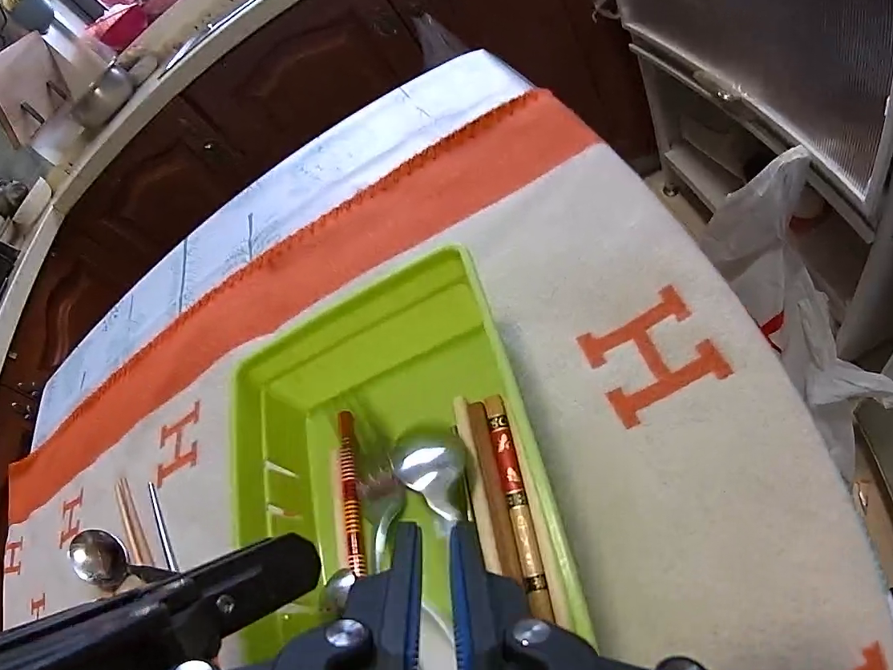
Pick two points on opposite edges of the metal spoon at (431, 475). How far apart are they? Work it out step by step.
Actual span: about 2.5 cm
Edge pixels: (395, 474), (462, 476)
Span in pixels = sqrt((462 - 395)^2 + (476 - 474)^2) = 67 px
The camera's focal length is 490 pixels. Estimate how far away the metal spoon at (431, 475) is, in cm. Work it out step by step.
Depth = focal length * actual span / span in pixels = 490 * 2.5 / 67 = 18.3 cm
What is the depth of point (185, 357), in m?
0.316
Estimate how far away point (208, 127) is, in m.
0.675
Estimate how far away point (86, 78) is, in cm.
78.0
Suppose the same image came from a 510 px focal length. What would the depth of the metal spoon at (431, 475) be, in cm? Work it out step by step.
Depth = focal length * actual span / span in pixels = 510 * 2.5 / 67 = 19.0 cm
